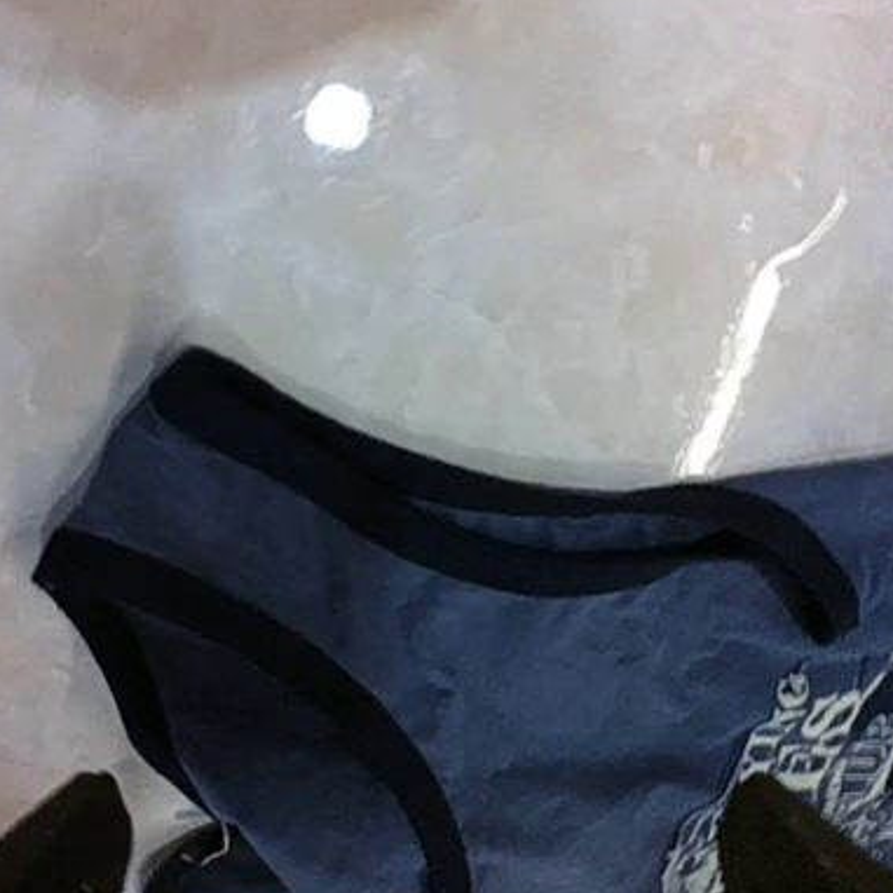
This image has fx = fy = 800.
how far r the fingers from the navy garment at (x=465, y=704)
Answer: From the fingertips, the distance to the navy garment at (x=465, y=704) comes to 17.6 cm.
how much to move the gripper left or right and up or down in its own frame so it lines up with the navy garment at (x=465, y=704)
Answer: The sideways and vertical offset from the gripper's axis to the navy garment at (x=465, y=704) is 1.4 cm right and 11.2 cm down.
